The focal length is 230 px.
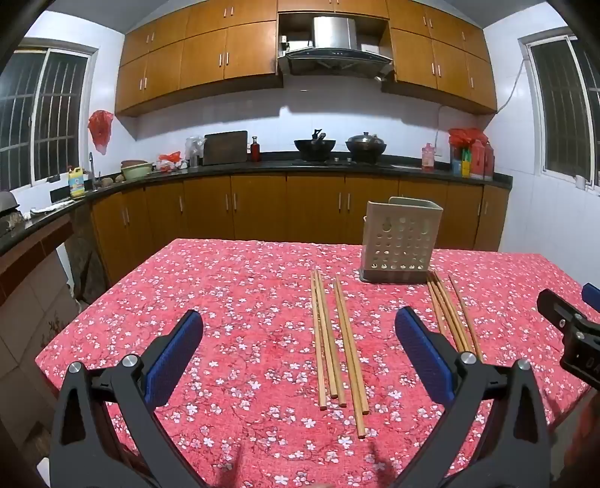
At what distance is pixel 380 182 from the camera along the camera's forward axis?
4.738 ft

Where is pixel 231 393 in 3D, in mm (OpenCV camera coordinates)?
(-68, 152, 192)

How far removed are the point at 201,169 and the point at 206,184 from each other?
29.5 cm

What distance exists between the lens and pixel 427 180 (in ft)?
4.65

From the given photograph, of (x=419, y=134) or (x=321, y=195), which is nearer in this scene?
(x=321, y=195)

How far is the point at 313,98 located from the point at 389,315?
6.548ft

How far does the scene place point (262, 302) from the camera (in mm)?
343

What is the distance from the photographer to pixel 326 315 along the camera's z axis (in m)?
0.31

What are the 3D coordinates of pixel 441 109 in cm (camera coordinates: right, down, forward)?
(139.8, -132.5, 167.4)

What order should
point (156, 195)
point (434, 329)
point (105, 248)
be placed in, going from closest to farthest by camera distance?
point (434, 329) < point (105, 248) < point (156, 195)

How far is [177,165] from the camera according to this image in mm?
1884

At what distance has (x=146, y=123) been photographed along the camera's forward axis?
6.001ft

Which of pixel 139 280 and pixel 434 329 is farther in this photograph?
pixel 139 280

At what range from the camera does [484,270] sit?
0.42 m

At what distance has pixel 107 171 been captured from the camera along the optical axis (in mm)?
1539

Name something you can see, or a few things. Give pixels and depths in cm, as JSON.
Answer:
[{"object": "cutting board", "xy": [224, 146], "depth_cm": 187.4}, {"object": "red floral tablecloth", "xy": [233, 300], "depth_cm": 34.6}]

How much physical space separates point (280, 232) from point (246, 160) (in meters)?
0.81

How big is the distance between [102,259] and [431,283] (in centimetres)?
166.3
